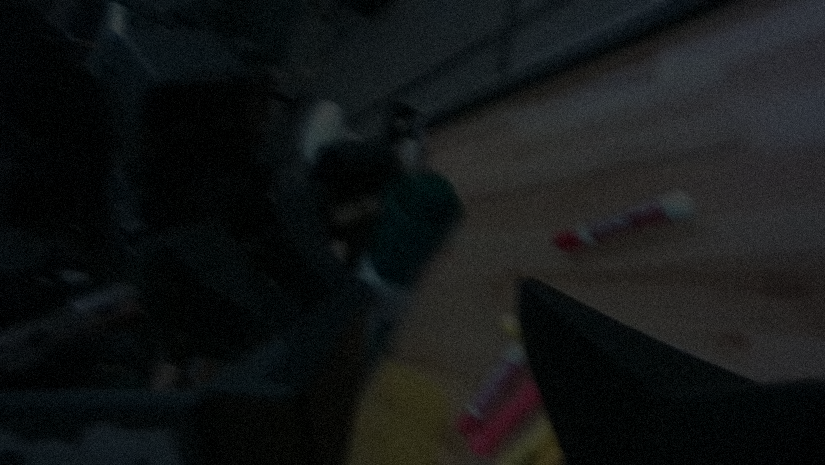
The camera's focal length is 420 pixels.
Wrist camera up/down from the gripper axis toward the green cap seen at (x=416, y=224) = up
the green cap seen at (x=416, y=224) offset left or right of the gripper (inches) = 0.4 to the left
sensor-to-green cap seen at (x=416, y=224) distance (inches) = 3.7
